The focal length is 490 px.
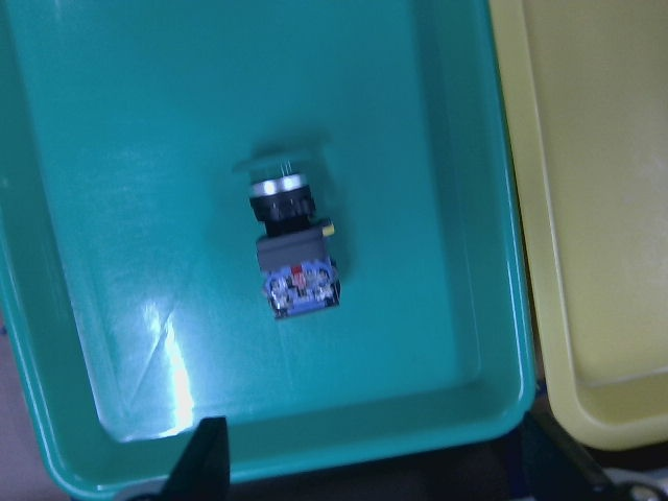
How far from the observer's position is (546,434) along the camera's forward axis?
128 mm

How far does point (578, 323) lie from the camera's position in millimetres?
271

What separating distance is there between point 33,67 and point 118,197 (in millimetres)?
75

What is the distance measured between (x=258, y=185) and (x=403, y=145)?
0.265ft

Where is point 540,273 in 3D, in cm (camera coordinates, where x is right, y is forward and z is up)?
(10.2, 24.3, -1.2)

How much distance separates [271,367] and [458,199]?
0.454ft

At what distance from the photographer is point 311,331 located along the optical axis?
270mm

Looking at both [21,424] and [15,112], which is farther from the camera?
[21,424]

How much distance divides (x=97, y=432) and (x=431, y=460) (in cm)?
18.4

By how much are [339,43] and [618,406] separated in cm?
24.0

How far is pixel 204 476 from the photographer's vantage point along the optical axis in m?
0.120

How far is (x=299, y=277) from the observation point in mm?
237

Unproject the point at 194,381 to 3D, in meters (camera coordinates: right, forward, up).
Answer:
(-0.079, 0.272, -0.073)

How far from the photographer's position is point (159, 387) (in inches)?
10.69

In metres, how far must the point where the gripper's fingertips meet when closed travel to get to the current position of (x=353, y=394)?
0.118

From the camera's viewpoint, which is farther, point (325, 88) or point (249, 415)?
point (249, 415)

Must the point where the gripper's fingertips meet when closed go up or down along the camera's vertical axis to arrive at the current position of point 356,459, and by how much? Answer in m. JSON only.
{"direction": "down", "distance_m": 0.048}

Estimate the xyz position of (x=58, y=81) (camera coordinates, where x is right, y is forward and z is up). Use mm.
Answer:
(-141, 246, 86)

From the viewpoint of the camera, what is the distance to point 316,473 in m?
0.267

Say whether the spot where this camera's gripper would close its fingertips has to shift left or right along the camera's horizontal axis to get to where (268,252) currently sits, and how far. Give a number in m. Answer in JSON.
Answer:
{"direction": "left", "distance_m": 0.044}

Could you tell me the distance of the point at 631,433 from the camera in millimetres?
245

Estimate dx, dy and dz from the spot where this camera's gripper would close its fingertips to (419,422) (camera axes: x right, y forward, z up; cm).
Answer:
(3.2, 9.4, -3.2)

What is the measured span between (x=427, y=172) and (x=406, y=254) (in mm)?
45

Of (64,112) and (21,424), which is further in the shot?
(21,424)

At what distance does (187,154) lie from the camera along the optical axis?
25.5cm
